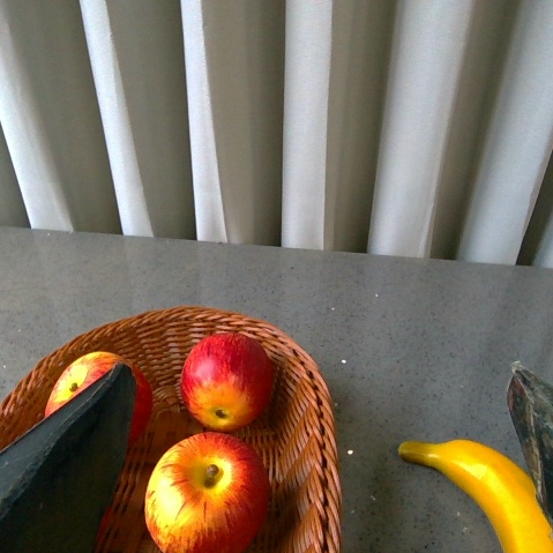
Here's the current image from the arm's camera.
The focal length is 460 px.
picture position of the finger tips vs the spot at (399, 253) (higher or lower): Lower
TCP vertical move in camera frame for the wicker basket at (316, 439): Down
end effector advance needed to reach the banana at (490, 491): 0.127 metres
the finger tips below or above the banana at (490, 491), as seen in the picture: Above
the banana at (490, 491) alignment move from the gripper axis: Right: 0.142 metres / down: 0.217 metres
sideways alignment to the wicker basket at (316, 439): Right: 0.018 metres
